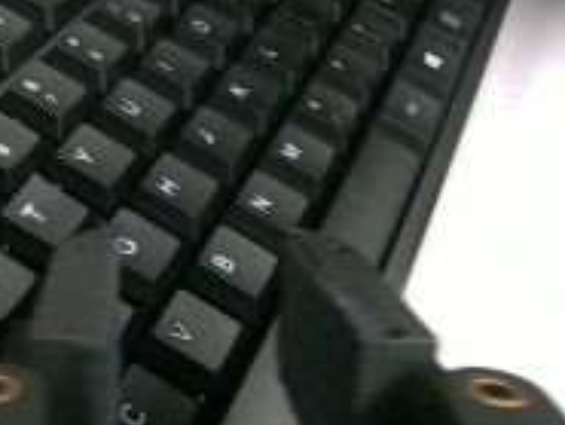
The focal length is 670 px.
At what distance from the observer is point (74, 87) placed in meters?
0.150

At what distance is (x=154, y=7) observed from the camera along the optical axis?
0.176 m

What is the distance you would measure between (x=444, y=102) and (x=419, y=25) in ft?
0.111

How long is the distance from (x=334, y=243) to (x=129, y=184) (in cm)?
5.9

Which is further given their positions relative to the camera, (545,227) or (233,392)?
(545,227)

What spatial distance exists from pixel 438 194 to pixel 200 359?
0.278 ft

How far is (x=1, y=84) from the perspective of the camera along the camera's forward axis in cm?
14.7

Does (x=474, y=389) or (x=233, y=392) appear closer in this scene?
(x=474, y=389)

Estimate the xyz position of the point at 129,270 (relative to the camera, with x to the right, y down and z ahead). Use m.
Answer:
(-0.030, 0.012, 0.129)

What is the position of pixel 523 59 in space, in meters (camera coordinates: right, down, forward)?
(0.080, -0.052, 0.250)

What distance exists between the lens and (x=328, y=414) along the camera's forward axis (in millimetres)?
85

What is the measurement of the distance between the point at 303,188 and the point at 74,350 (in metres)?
0.096

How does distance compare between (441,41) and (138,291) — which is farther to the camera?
(441,41)

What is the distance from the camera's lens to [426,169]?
0.184 m

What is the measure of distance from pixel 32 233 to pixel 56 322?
5.7 cm

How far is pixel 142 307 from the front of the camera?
0.128 meters

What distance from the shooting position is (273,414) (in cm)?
12.4

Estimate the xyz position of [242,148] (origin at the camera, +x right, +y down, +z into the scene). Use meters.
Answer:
(-0.010, -0.015, 0.159)

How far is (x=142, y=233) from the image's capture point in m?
0.134

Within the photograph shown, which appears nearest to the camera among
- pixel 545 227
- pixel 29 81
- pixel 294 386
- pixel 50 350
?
pixel 50 350

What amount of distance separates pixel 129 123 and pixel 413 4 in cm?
11.1

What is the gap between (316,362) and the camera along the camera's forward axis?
8.9 centimetres

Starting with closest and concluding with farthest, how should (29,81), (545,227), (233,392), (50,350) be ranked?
(50,350)
(233,392)
(29,81)
(545,227)
